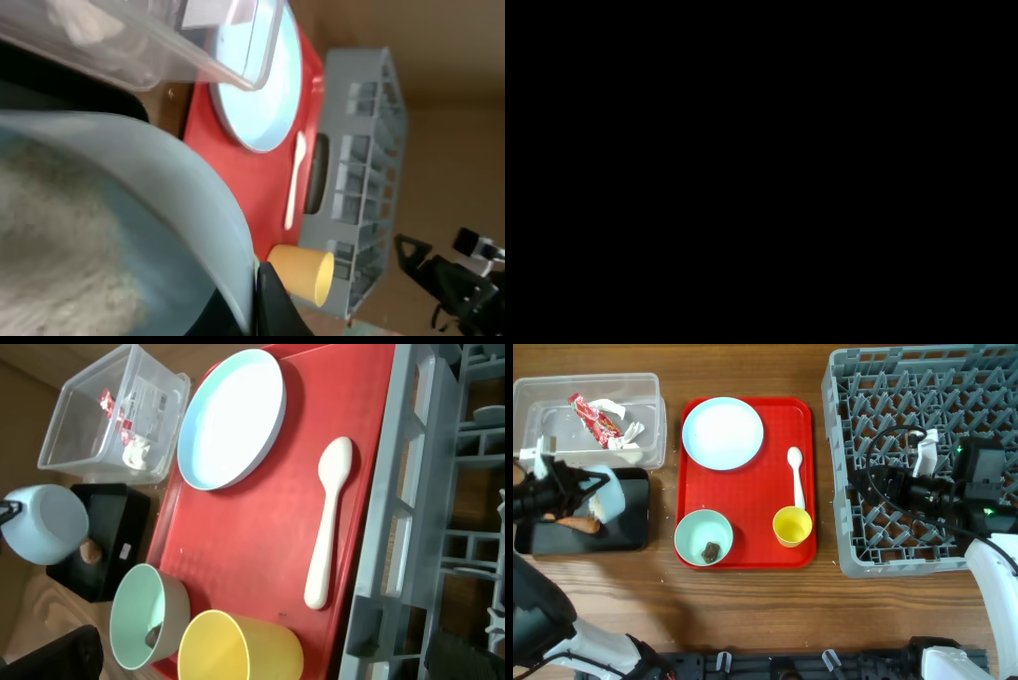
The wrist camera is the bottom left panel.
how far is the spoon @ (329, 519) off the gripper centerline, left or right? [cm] Right 5.6 centimetres
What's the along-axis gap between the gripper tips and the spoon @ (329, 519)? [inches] Approx. 7.9 inches
